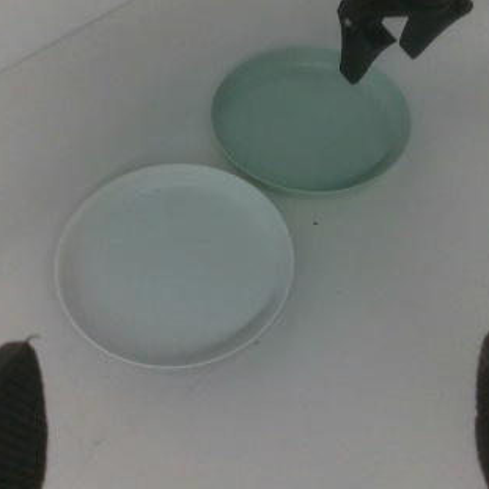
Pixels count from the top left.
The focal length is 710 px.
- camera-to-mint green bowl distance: 658 mm
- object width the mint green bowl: 181 mm
